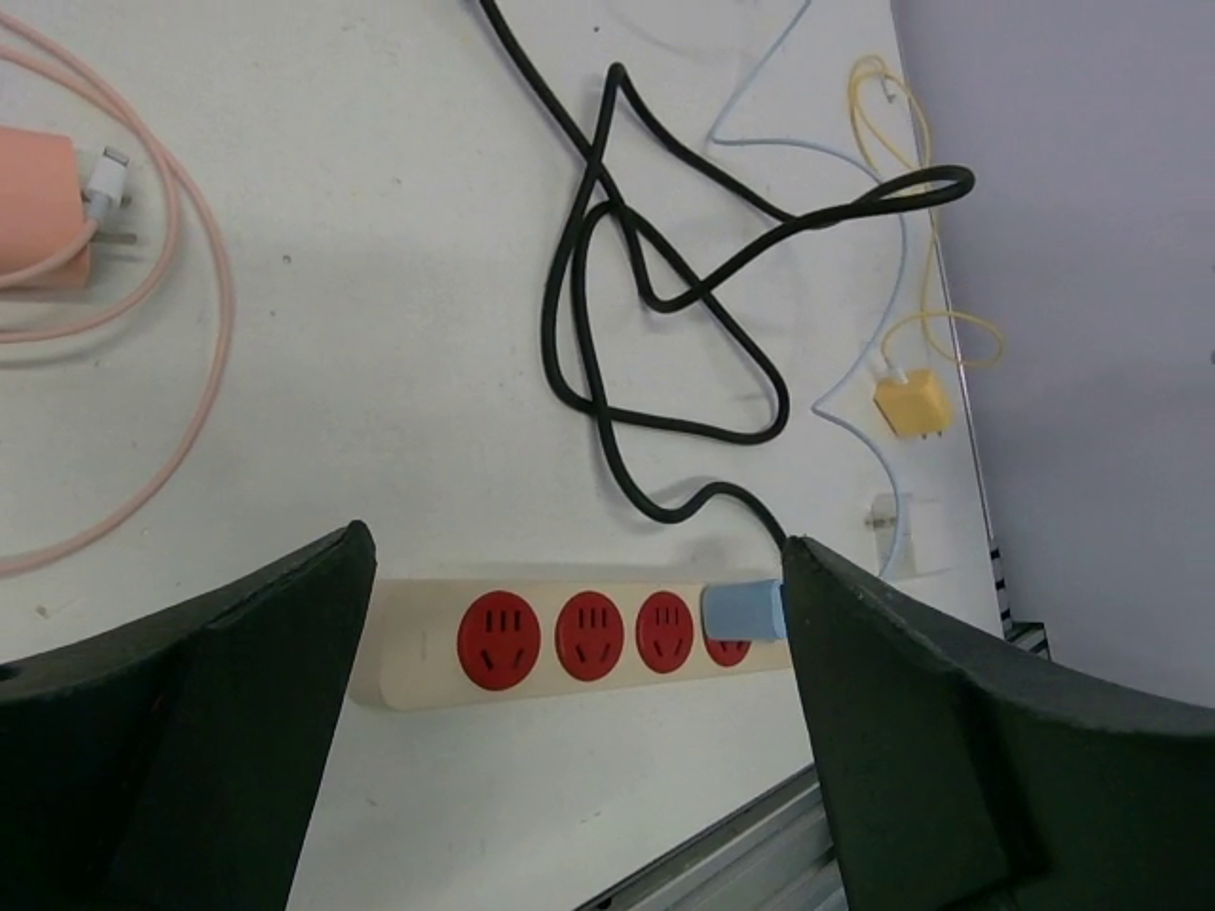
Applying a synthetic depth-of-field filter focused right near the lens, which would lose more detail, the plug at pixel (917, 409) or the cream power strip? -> the plug
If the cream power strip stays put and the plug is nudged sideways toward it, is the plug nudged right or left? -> left
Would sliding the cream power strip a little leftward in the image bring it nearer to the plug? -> no
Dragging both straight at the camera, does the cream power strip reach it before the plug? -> yes
